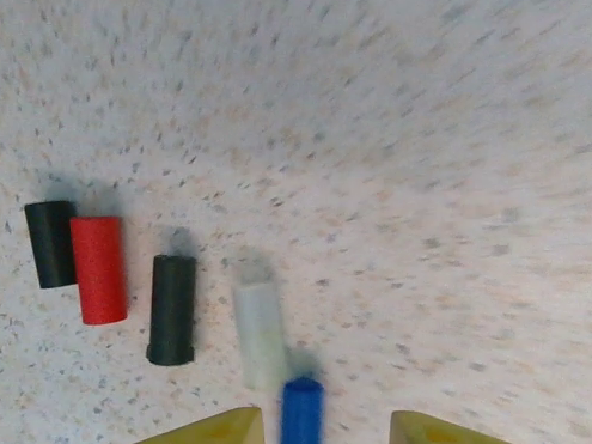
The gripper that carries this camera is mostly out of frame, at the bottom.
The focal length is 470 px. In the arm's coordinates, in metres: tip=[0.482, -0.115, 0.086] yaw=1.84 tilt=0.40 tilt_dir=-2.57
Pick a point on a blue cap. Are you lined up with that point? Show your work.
Blue cap: at (301, 395)
Spot straight below the gripper: (352, 343)
Gap right in the picture ~ -0.017 m
Gap up in the picture ~ -0.015 m
Picture right, in the arm's axes = (cos(yaw), sin(yaw)) = (cos(1.84), sin(1.84)) = (-0.266, 0.964)
Picture up, in the arm's axes = (-sin(yaw), cos(yaw)) = (-0.964, -0.266)
Move = gap right * picture right + gap up * picture up = -0.017 * (-0.266, 0.964) + (-0.015) * (-0.964, -0.266) = (0.019, -0.012) m
New position = tip + move = (0.482, -0.115) + (0.019, -0.012) = (0.501, -0.127) m
Length of the move = sqrt(0.019**2 + (-0.012)**2) = 0.022 m
Lined up (within 0.02 m)? 0.022 >= 0.02, so no
